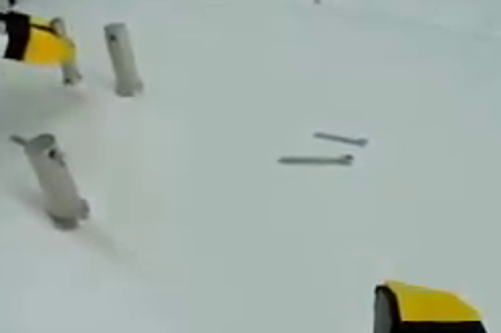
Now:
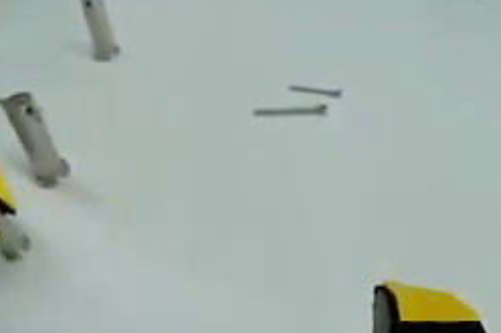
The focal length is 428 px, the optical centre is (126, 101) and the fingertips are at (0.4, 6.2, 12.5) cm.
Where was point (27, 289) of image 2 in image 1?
[39, 328]
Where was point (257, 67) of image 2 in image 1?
[280, 109]
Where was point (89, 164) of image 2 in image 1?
[108, 205]
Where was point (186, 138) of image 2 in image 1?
[209, 184]
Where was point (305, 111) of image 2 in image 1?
[330, 160]
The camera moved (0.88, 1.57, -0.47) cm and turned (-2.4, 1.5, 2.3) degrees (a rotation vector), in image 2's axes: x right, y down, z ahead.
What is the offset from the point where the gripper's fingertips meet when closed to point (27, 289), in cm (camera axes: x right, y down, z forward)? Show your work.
Same point in image 1: (39, 328)
Lens distortion: too large to triangulate
Estimated depth ≈ 21.5 cm
Right of the camera ≈ -5.5 cm
Down from the camera ≈ 10.4 cm
From the fingertips = (right, down, depth) - fingertips = (-5.5, 10.4, 21.5) - (0.4, 6.2, 12.5) = (-5.9, 4.2, 9.0) cm
If I closed now, would that point be between the fingertips? no
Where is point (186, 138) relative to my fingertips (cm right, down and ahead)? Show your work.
Same point in image 1: (209, 184)
Lens distortion: small
Corrected for the turn = (209, 184) rotated by (2.4, -1.5, -2.3) degrees = (200, 162)
Parallax in y = 162 - 138 = 24 px
Pixels from centre = 162 - 101 = 61 px
Depth = (focal length · move down - pixels from centre · move ahead) / parallax = (428 · 1.57 - 61 · (-0.47)) / 24 = (671.96 - (-28.67)) / 24 = 700.63 / 24 = 29.2 cm
Right of the camera = (x - centre x) · depth / focal length = (186 - 126) · 29.2 / 428 = 4.1 cm
Down from the camera = (y - centre y) · depth / focal length = (138 - 101) · 29.2 / 428 = 2.5 cm
From the fingertips = (right, down, depth) - fingertips = (4.1, 2.5, 29.2) - (0.4, 6.2, 12.5) = (3.7, -3.7, 16.7) cm
If I closed now, would that point be between the fingertips? no
